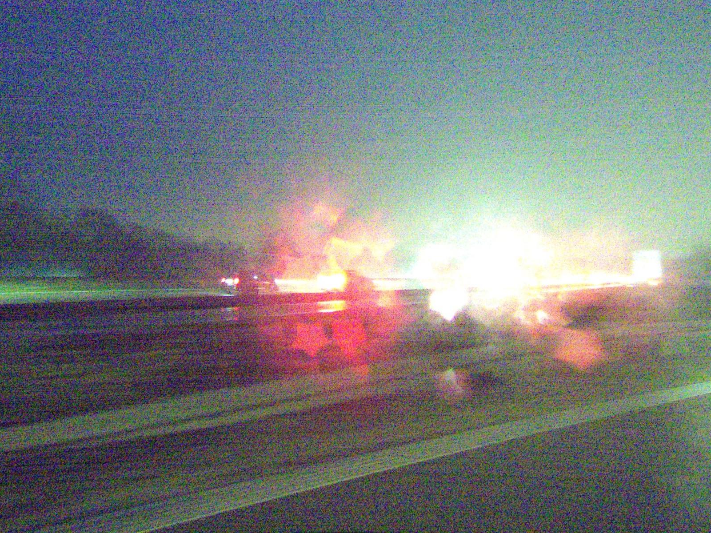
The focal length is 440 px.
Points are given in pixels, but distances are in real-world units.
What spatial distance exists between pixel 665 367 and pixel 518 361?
2.76m

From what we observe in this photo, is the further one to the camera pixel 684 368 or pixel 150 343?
pixel 150 343

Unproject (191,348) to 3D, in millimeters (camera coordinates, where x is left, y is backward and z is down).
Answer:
(3016, -7959, 1456)

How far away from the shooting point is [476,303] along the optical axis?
20.4m

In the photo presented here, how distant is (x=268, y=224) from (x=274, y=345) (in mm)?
5070

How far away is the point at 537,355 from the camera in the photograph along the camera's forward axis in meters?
5.79

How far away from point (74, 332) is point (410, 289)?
13.5 m

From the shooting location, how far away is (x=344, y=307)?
55.5 ft

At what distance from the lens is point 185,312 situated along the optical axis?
1342 centimetres

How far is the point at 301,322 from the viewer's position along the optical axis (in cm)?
1174

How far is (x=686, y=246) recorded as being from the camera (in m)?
79.1

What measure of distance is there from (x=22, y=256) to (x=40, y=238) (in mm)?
2484

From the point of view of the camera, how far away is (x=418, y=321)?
13.5 metres

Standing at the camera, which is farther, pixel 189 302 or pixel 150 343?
pixel 189 302

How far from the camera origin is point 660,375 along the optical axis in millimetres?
6213

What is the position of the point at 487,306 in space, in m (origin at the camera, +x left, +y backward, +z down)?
(-5.60, -18.74, 1.64)

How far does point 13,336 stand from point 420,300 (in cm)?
1672

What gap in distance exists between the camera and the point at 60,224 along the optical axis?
4891cm

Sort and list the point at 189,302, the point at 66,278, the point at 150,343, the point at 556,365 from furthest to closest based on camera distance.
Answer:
the point at 66,278 > the point at 189,302 > the point at 150,343 > the point at 556,365

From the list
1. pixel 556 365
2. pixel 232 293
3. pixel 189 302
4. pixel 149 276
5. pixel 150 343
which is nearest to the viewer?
pixel 556 365

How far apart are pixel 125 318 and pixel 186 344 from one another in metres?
4.74

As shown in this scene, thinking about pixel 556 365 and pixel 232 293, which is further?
pixel 232 293

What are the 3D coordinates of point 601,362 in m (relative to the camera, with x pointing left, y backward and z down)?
(-3.79, -6.84, 1.43)
